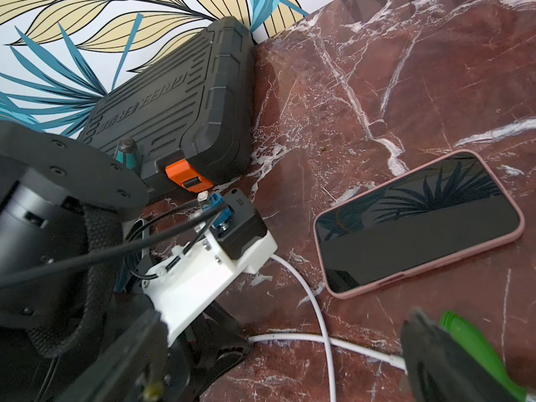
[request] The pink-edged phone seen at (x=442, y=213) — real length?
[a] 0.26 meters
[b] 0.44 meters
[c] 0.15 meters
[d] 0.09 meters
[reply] [c]
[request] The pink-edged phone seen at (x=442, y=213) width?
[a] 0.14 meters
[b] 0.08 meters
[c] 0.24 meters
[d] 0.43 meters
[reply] [b]
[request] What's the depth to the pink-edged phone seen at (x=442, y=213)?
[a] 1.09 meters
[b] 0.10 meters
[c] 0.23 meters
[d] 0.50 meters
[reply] [c]
